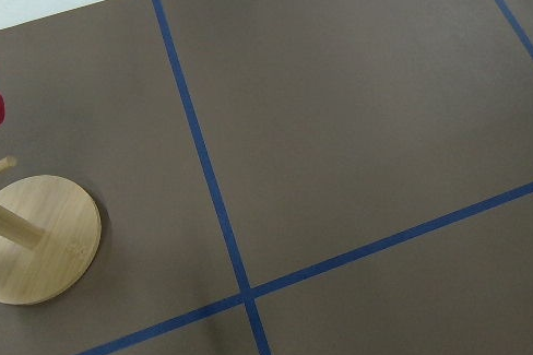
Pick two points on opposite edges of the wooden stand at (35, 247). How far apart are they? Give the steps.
Real size ≈ 12.7 cm
Endpoints: (35, 176), (35, 303)
Size in the image = 303 - 176 = 127 px
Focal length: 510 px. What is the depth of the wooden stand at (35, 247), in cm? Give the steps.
Distance = focal length × real size / size in the image = 510 × 12.7 / 127 = 51.0 cm
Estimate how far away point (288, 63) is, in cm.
59.2
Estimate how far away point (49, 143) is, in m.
0.548
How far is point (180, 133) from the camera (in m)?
0.554
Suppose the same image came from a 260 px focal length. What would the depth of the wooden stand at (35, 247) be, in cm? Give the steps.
Distance = focal length × real size / size in the image = 260 × 12.7 / 127 = 26.0 cm
